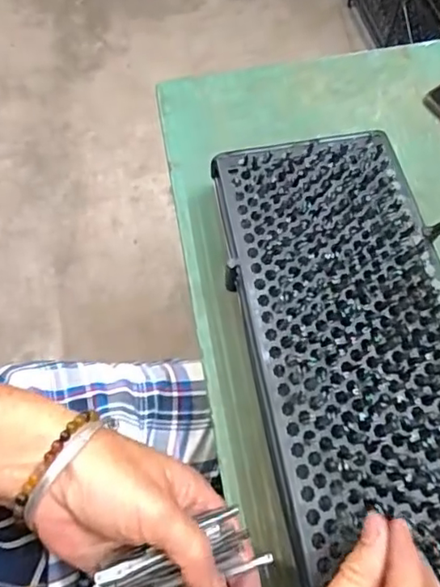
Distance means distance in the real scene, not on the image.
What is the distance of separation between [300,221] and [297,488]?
0.173m

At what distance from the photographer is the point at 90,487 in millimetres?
301

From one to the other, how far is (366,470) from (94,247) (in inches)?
35.11

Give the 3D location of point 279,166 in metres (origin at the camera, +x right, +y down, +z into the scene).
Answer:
(0.046, -0.100, 0.409)

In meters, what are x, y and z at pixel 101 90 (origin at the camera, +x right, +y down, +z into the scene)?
(-0.275, -0.473, 1.199)

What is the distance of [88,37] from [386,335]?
130.5 centimetres

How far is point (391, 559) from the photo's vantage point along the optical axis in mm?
281

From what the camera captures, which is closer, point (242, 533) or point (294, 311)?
point (242, 533)

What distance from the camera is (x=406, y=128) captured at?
0.507 meters

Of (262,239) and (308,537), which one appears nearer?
(308,537)

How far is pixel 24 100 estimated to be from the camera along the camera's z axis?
1231mm

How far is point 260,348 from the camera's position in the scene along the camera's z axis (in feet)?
1.227

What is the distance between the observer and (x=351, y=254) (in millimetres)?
391

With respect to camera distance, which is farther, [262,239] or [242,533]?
[262,239]

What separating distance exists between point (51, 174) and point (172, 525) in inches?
41.57

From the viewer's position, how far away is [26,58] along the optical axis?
1.364 metres

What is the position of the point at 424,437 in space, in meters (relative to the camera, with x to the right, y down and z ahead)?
(0.124, 0.083, 0.350)

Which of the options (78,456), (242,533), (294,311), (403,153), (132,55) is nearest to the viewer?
(78,456)

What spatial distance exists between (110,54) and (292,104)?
0.965 meters

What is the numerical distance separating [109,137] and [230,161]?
85.8 centimetres

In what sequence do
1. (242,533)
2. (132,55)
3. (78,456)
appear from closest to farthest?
1. (78,456)
2. (242,533)
3. (132,55)

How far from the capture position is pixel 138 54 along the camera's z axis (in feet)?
4.280

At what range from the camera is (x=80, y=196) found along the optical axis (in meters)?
1.180
